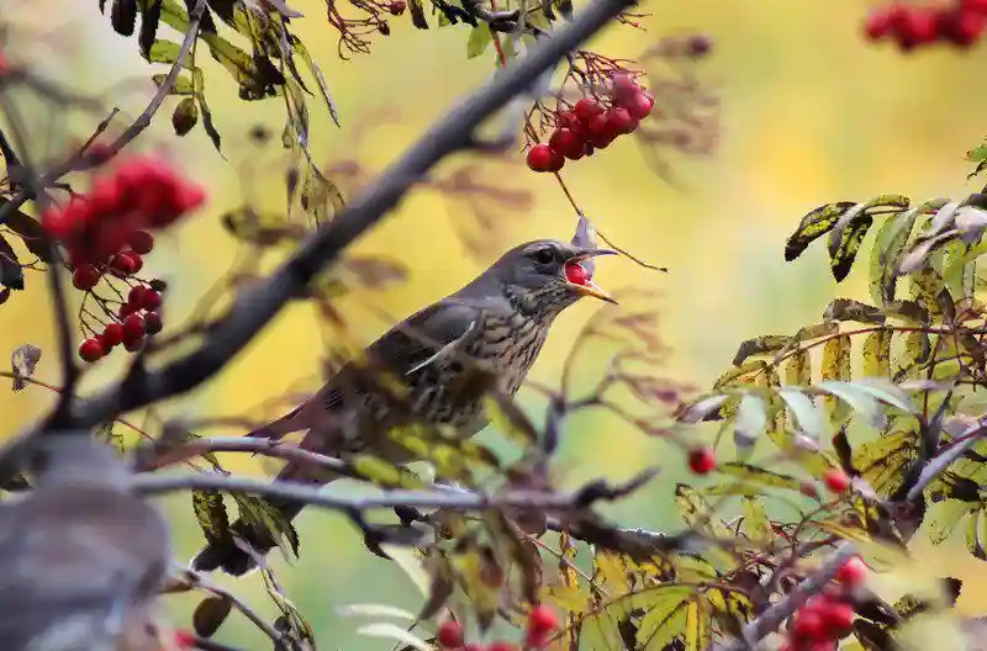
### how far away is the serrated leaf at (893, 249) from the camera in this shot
0.889 meters

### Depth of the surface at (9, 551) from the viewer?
0.582 meters

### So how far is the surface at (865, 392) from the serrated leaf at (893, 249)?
0.138 meters

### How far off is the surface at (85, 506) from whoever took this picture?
0.583 meters

